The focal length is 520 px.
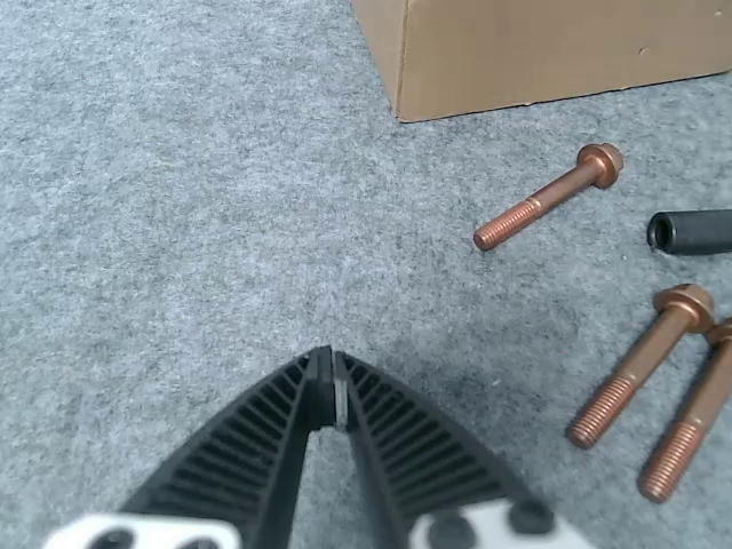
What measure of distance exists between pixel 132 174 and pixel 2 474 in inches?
4.98

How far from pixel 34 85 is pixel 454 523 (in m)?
0.287

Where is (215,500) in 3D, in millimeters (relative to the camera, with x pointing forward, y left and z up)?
(83, 24, -36)

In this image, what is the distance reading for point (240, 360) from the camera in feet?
0.615

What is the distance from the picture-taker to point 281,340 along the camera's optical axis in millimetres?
192

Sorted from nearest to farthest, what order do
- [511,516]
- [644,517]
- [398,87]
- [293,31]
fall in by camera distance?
[511,516]
[644,517]
[398,87]
[293,31]

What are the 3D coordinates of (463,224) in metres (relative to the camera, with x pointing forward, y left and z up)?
(0.220, -0.042, 0.021)

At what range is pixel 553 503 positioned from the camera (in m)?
0.166

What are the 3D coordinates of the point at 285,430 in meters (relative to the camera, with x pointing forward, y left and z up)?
(0.100, 0.015, -0.030)

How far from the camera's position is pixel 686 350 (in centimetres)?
19.3

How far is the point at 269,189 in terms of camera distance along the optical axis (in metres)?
0.228

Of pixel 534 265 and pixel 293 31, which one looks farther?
pixel 293 31

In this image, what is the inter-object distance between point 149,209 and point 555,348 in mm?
174

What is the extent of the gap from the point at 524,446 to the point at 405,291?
0.070 m

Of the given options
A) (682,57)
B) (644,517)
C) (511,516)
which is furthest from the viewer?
(682,57)

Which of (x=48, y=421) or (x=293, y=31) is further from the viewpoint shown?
(x=293, y=31)

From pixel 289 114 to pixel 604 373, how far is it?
179 millimetres

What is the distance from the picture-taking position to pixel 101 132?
0.793ft

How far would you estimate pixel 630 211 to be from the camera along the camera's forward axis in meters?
0.226

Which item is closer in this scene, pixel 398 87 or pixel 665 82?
pixel 398 87

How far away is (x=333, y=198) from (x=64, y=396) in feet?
0.415

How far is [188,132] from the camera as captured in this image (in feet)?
0.799

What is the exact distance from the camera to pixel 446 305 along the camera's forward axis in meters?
0.200
